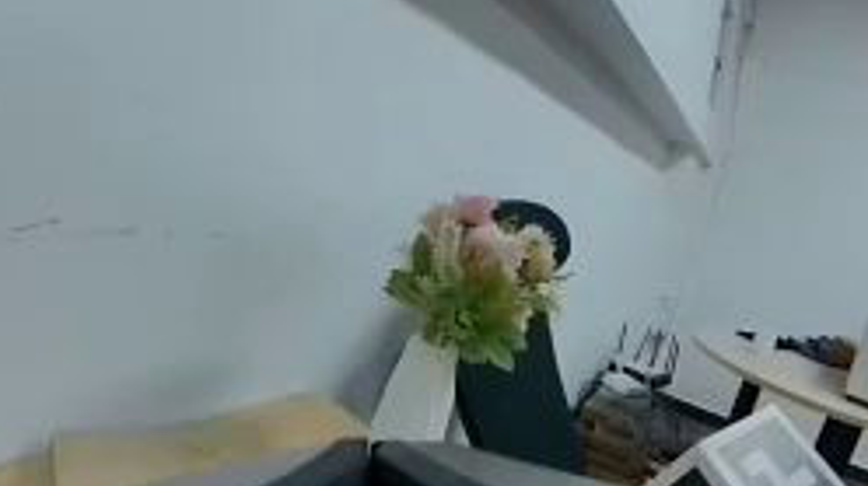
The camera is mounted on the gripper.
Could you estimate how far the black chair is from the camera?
89.7 cm
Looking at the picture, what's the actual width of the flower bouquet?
15.1 cm
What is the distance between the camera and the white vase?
49.4 cm
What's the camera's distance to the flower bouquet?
47.3 cm
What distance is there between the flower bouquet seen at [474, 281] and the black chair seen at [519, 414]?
56.3 cm
